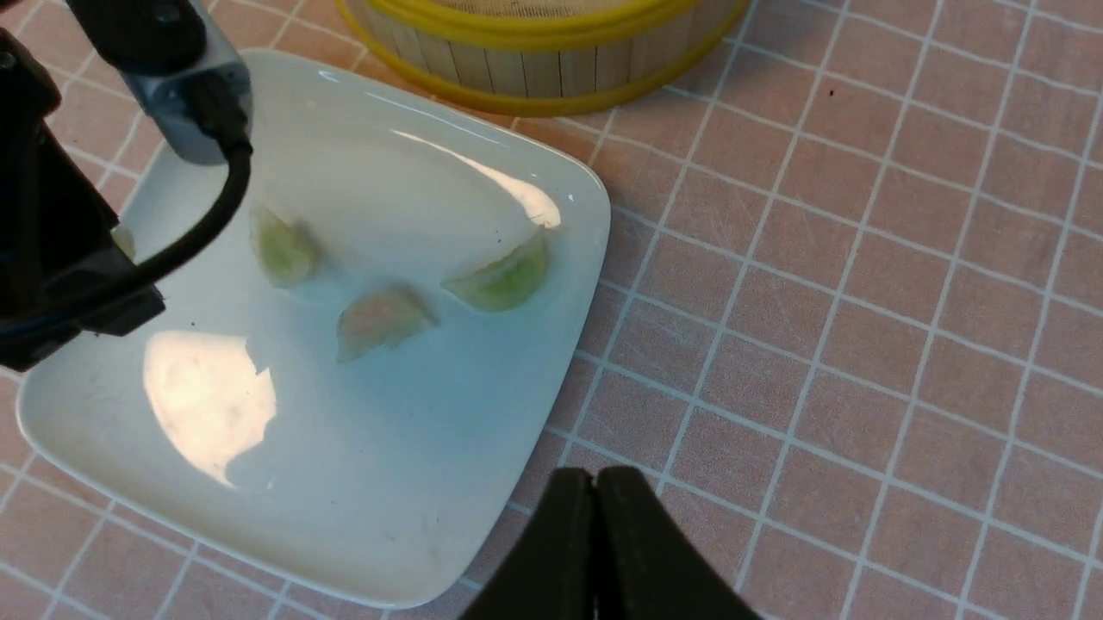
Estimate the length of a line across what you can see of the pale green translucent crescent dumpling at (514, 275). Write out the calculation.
True span ≈ 4.8 cm
Edge pixels: (464, 303), (548, 257)
Span in the image = √((548 − 464)² + (303 − 257)²) = 96 px
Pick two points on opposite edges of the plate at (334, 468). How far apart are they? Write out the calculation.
True span ≈ 23.9 cm
Edge pixels: (214, 547), (430, 102)
Span in the image = √((430 − 214)² + (547 − 102)²) = 495 px
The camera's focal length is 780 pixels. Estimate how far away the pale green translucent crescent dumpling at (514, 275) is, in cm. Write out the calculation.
Depth = focal length × true span / span in the image = 780 × 4.8 / 96 = 39.0 cm
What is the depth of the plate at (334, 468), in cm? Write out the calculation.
Depth = focal length × true span / span in the image = 780 × 23.9 / 495 = 37.7 cm
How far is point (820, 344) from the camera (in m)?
0.387
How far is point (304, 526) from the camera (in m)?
0.365
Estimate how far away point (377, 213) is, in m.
0.406
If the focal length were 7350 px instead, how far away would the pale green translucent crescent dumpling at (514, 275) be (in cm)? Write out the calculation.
Depth = focal length × true span / span in the image = 7350 × 4.8 / 96 = 367.5 cm
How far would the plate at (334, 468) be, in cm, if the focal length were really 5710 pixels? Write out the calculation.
Depth = focal length × true span / span in the image = 5710 × 23.9 / 495 = 275.7 cm
